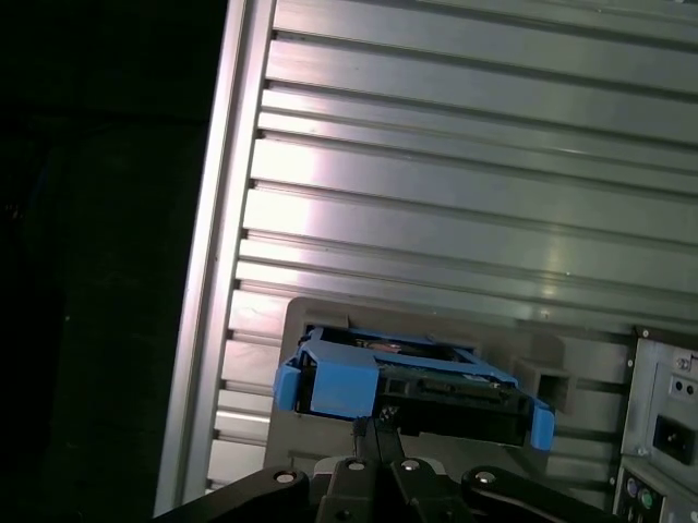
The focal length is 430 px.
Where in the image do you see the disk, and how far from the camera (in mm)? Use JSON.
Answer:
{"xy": [414, 381], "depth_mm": 185}

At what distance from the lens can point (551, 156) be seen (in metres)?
0.339

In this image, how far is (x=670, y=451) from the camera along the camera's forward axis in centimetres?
30.1

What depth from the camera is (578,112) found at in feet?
1.111

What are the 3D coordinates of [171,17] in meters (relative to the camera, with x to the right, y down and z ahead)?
(-0.475, -0.675, 1.154)

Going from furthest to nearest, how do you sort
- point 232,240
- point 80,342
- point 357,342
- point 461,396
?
point 80,342 > point 232,240 > point 357,342 > point 461,396

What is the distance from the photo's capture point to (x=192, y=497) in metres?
0.337

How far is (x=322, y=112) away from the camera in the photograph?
33.9 cm

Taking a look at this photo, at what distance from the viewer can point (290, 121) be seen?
1.111ft

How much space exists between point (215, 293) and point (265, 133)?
0.433 ft

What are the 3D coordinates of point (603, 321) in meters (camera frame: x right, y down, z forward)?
(0.204, 0.043, 0.341)

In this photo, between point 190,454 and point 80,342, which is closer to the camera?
point 190,454

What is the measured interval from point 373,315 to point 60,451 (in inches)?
47.54

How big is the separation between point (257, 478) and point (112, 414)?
124.4cm

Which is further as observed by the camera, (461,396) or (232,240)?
(232,240)

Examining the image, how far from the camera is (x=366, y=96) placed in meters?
0.339

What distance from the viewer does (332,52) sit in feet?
1.110

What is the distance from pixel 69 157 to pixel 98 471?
84.3 cm
